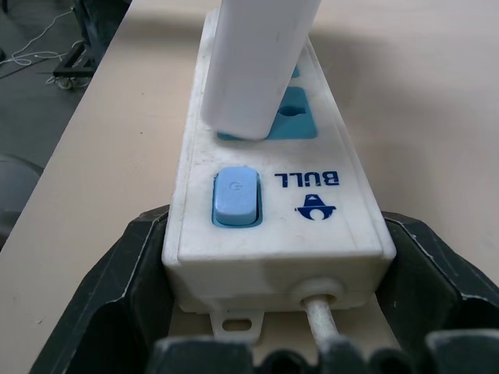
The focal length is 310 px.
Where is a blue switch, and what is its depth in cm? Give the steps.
Position in the image: (234, 194)
Opposite edges: (214, 196), (257, 196)
Span in the image = 257 - 214 = 43 px
True span ≈ 1.1 cm
Distance from the camera = focal length · true span / span in the image = 310 · 1.1 / 43 = 7.9 cm
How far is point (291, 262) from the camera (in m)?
0.070
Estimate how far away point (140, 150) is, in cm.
14.7
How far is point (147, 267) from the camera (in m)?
0.064
